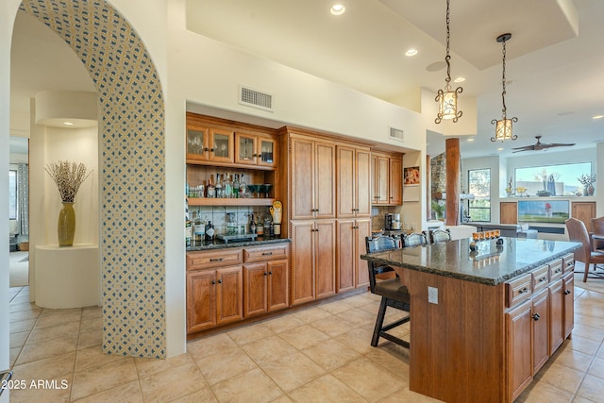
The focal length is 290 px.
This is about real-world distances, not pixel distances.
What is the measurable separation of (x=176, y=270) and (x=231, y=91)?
1.81 metres

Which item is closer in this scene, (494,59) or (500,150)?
(494,59)

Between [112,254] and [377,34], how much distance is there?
3599 millimetres

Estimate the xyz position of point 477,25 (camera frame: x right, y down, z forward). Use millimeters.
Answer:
(1545, -1558, 2598)

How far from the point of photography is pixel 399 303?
2.54 meters

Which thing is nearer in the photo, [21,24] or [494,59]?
[21,24]

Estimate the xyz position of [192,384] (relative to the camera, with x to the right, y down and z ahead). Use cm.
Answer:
(-82, 137, 220)

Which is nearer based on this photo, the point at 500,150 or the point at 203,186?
the point at 203,186

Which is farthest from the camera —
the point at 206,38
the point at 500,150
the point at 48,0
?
the point at 500,150

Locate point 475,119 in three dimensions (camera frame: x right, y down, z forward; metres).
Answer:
(3.15, -1.49, 5.35)

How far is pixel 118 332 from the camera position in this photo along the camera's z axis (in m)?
2.63

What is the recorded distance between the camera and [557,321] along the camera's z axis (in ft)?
8.14

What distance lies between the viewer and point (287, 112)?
339 cm

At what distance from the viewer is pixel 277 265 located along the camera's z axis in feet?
11.3

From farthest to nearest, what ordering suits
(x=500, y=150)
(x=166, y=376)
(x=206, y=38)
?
1. (x=500, y=150)
2. (x=206, y=38)
3. (x=166, y=376)

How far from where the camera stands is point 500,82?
4.64 m

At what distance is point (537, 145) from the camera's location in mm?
7410

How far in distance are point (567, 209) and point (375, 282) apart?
982 centimetres

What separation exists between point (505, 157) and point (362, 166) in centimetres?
936

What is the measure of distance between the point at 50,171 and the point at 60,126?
25.5 inches

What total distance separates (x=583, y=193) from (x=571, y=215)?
1014mm

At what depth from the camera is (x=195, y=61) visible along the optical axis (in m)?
2.74

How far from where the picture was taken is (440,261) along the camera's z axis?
2123 mm
